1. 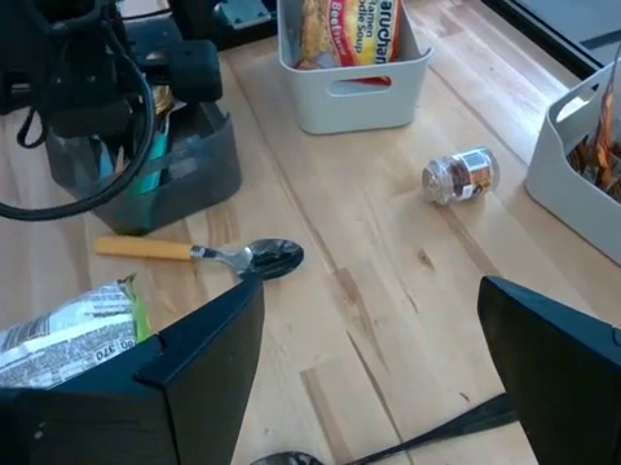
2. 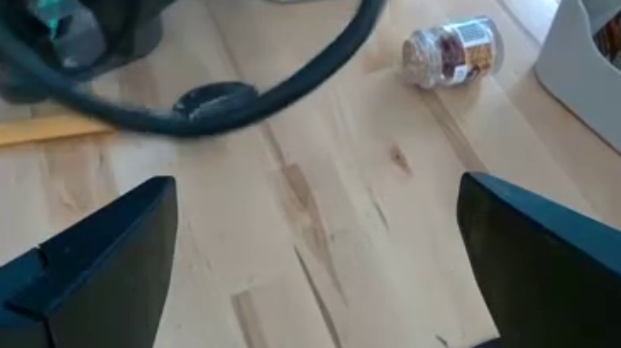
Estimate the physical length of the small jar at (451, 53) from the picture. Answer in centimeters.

Approximately 6.2 centimeters

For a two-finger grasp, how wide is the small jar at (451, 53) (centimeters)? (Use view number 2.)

Approximately 4.1 centimeters

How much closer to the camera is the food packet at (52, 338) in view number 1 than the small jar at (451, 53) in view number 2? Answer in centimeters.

8.7 centimeters

